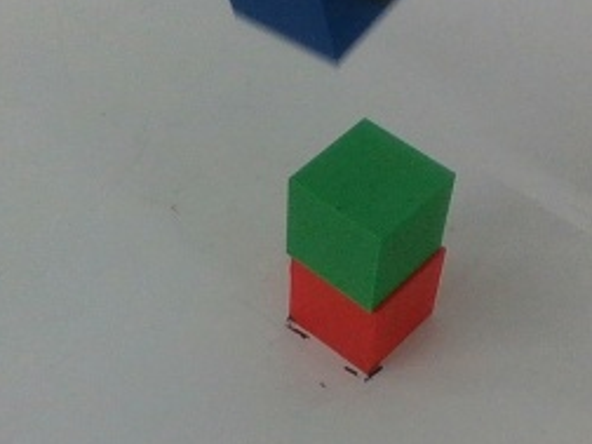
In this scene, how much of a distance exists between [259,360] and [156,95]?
0.19 metres

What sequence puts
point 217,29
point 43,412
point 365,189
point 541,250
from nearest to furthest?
1. point 365,189
2. point 43,412
3. point 541,250
4. point 217,29

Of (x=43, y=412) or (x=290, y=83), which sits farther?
(x=290, y=83)

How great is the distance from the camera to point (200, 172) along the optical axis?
575 millimetres

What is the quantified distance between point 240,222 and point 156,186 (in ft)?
0.17

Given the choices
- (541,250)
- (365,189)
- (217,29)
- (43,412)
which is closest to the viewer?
(365,189)

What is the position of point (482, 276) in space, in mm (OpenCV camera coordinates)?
(93, 27, 540)

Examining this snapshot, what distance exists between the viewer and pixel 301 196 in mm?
442

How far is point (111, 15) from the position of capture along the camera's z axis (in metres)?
0.66

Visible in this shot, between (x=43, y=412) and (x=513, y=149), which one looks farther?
(x=513, y=149)

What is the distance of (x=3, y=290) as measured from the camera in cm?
51.7

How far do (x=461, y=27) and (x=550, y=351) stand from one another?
24.0cm

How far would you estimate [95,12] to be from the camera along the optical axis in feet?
2.16

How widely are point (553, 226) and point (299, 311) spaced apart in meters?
0.15

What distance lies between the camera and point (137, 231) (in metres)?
0.55

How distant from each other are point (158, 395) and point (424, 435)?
12.1 centimetres

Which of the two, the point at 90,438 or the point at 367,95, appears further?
the point at 367,95

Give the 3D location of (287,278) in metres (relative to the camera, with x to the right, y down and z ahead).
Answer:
(-0.004, 0.028, 0.531)

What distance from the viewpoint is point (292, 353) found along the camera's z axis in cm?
50.2

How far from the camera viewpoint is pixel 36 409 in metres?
0.47

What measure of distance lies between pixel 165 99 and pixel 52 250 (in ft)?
0.41

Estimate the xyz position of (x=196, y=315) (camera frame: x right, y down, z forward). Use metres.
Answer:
(-0.048, 0.046, 0.513)

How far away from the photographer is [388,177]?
442mm
